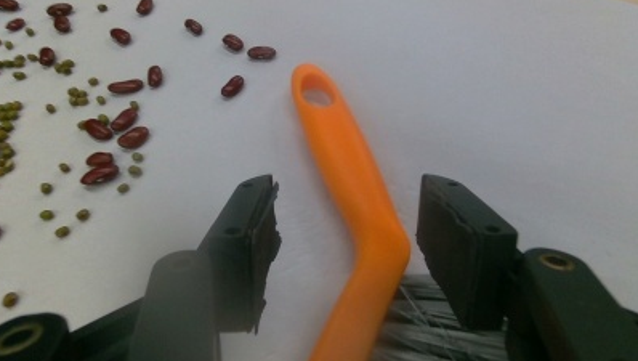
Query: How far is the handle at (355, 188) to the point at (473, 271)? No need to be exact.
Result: 0.08 m
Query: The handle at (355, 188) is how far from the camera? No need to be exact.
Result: 0.14 m
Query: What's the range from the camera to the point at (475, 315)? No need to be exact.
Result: 0.07 m
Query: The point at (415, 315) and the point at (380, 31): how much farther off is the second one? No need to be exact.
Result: 0.12 m
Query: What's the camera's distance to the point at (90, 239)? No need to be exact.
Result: 0.14 m
